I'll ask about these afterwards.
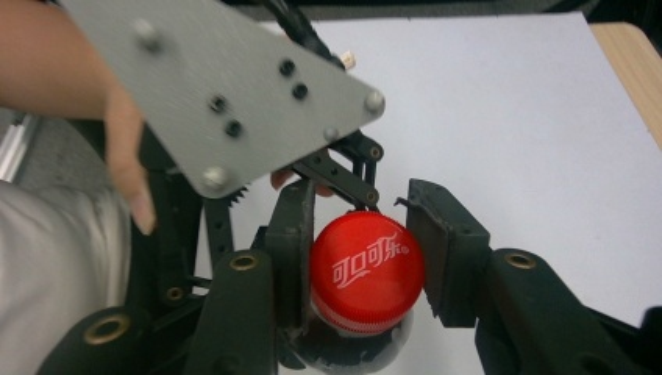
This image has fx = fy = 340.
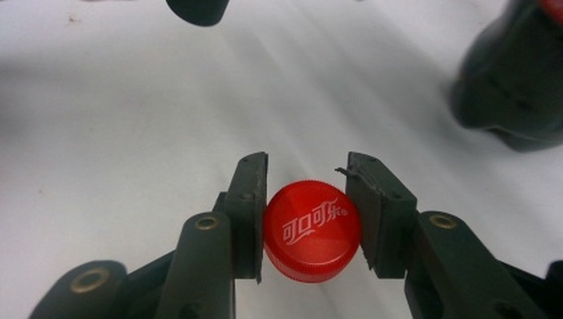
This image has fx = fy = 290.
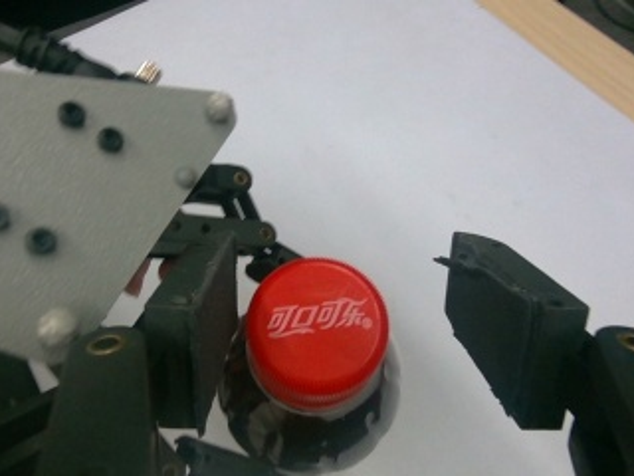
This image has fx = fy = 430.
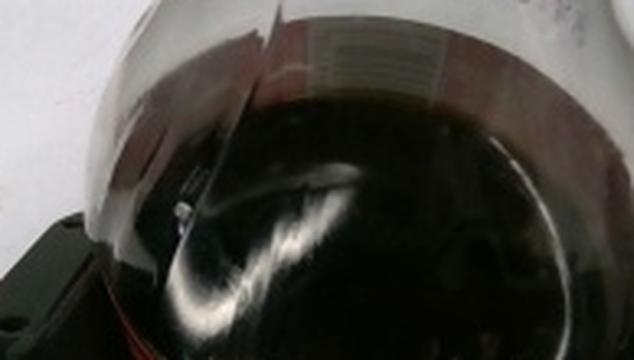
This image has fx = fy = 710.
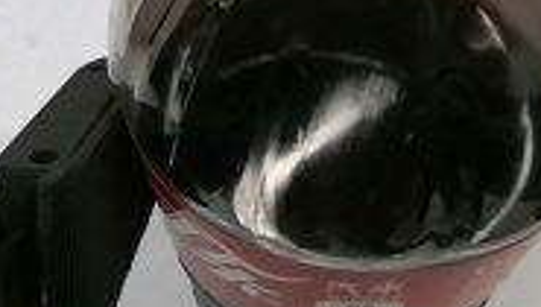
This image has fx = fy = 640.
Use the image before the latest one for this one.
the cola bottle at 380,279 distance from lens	6.7 centimeters.
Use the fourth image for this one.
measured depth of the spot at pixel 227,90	7.1 centimeters.
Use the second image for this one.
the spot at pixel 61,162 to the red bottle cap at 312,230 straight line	15.0 centimeters.
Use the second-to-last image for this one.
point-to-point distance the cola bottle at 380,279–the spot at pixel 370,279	0.1 centimeters.
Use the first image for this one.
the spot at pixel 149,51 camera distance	8.5 centimeters.
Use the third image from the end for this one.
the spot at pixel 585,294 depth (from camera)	30.8 centimeters.
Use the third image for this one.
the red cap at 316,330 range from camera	8.6 centimeters.
